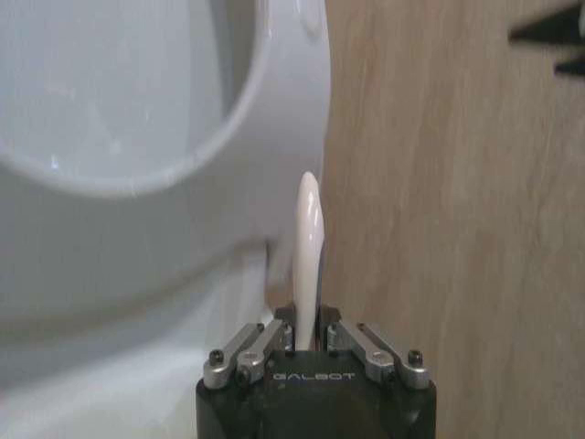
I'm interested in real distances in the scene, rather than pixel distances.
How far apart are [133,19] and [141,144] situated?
0.241 feet

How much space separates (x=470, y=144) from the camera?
48.8cm

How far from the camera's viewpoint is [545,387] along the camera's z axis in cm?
42.2

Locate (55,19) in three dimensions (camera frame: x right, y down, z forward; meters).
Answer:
(-0.160, -0.102, 0.197)

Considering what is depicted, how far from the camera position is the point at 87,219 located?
16.2 cm

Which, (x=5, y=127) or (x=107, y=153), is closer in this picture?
(x=5, y=127)

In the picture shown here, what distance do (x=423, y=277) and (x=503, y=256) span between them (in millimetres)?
125

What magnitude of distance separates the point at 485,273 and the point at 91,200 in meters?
0.525

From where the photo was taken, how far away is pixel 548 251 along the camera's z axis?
421 mm

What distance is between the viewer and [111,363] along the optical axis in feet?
0.730

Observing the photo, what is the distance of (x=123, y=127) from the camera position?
23.0 cm

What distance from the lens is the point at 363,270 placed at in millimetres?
613

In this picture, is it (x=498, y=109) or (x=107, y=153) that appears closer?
(x=107, y=153)

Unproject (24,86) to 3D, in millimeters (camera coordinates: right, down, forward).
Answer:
(-171, -65, 186)

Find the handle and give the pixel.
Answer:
(307, 238)

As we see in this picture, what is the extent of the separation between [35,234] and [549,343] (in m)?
0.580

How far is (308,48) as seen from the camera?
0.253 m

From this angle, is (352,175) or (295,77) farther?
(352,175)
